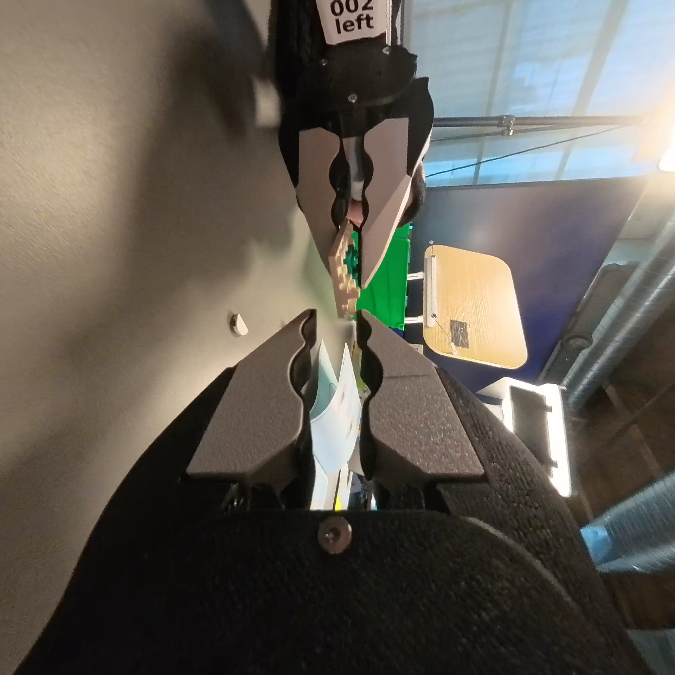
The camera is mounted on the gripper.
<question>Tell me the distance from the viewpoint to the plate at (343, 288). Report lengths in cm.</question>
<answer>12.8 cm, roughly.</answer>
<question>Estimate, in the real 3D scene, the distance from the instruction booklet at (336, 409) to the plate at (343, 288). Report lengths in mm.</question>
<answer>About 212 mm, straight-line.</answer>
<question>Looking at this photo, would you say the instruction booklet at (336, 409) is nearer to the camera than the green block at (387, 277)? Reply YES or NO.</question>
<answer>YES.</answer>
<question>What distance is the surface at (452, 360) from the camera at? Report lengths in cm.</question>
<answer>Around 208.6 cm.</answer>
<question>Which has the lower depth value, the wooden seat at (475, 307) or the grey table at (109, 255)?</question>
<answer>The grey table is the nearer one.</answer>
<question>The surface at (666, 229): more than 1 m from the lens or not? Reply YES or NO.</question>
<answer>YES.</answer>
